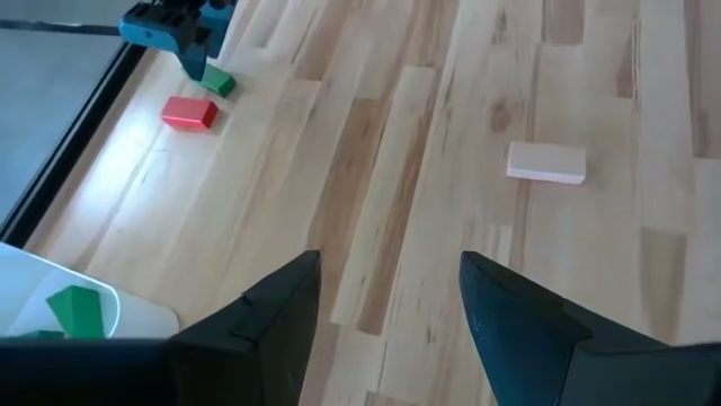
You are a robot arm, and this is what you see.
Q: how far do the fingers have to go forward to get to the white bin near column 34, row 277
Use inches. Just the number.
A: 8.5
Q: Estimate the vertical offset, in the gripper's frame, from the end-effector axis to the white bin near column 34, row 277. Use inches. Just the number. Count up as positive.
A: -5.3
